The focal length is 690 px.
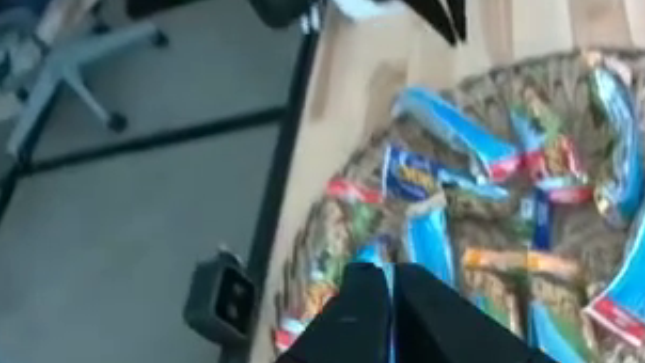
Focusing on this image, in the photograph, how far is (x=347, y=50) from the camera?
63.7 cm

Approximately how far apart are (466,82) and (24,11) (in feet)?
5.553

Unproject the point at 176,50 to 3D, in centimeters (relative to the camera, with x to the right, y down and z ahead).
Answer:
(-49.3, -44.4, 235.8)

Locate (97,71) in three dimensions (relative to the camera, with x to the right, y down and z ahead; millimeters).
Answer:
(-806, -394, 2501)

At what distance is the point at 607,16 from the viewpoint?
1.718 feet

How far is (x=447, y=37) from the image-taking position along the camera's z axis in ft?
1.363

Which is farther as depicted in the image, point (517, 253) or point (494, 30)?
point (494, 30)

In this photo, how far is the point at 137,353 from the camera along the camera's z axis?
5.319ft

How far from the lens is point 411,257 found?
44.0 cm

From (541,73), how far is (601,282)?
181 millimetres

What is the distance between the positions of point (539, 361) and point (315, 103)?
54.7 centimetres

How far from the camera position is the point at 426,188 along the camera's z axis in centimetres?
46.9

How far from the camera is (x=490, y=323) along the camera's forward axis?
0.083 meters

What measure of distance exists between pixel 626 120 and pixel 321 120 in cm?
25.4

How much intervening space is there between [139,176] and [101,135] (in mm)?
311

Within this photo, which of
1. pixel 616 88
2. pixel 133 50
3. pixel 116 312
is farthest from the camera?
pixel 133 50

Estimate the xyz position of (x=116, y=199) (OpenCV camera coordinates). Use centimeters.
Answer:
(-59.1, 5.2, 200.6)

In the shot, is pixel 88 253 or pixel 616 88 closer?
pixel 616 88

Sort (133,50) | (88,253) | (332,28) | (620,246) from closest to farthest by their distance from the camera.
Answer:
(620,246), (332,28), (88,253), (133,50)

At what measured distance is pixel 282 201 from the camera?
1.824ft

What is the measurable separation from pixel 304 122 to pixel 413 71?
103 millimetres

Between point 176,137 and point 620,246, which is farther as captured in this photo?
point 176,137

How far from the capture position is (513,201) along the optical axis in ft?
1.407
